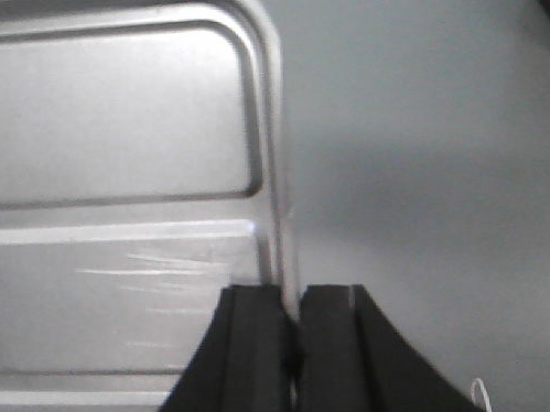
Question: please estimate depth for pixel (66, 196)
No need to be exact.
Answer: 12 centimetres

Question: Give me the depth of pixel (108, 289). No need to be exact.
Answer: 13 centimetres

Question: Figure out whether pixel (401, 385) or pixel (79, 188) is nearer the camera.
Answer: pixel (401, 385)

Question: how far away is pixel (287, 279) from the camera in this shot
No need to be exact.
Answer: 11 centimetres

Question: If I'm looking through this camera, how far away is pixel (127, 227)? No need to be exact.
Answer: 13 centimetres

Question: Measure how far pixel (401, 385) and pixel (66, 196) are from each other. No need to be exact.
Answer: 8 centimetres

